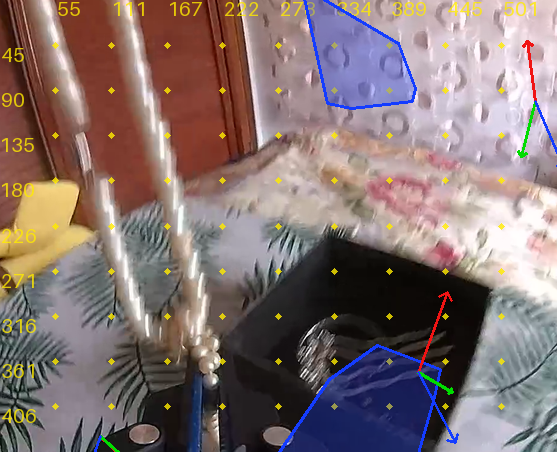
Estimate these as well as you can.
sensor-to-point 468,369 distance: 16.4 cm
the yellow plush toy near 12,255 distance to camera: 52.4 cm
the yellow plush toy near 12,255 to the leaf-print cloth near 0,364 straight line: 37.0 cm
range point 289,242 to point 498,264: 65.1 cm
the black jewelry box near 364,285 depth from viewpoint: 26.7 cm
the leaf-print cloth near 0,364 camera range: 23.6 cm
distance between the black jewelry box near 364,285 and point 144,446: 22.1 cm
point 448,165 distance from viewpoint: 124.9 cm
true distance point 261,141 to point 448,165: 145.3 cm
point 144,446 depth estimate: 6.5 cm
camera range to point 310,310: 26.8 cm
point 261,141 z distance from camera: 246.4 cm
